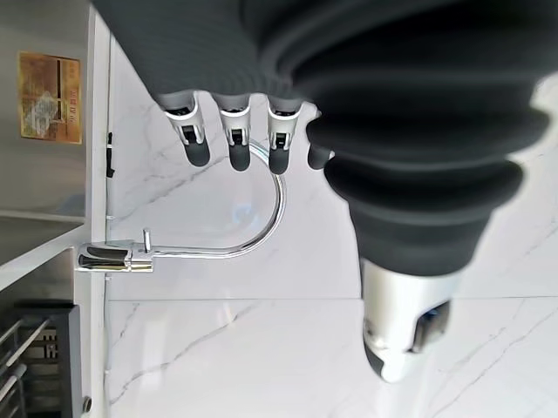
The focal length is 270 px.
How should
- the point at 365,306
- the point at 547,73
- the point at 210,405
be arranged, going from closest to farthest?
the point at 547,73 → the point at 365,306 → the point at 210,405

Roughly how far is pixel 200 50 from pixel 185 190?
49.0cm

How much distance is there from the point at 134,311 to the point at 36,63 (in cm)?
43.1

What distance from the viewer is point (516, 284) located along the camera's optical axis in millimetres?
761

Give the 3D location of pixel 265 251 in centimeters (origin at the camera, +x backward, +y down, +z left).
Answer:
(-59.7, 5.6, 3.8)

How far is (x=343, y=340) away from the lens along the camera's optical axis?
2.311 ft

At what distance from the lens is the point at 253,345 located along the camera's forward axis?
25.02 inches

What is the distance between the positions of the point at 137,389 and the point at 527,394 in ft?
3.547

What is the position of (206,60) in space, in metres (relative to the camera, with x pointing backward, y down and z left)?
(-0.066, -0.041, 0.019)

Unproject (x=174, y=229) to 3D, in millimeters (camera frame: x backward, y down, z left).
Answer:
(-532, 7, 212)

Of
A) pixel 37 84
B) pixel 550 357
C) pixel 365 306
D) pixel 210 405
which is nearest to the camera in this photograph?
pixel 365 306

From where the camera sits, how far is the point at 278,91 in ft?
0.240

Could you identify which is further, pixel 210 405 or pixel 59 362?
pixel 210 405

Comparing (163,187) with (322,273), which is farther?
(322,273)

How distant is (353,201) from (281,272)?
1.856ft

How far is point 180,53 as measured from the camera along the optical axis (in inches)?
2.55

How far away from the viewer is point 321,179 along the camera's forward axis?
59.8cm

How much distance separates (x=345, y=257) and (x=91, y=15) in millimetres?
621

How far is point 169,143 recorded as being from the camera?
49.7 cm

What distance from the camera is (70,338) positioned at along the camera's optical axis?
36.7 centimetres

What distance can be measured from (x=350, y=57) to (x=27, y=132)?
1.537ft

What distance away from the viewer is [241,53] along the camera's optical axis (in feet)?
0.200

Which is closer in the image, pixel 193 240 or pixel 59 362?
pixel 59 362
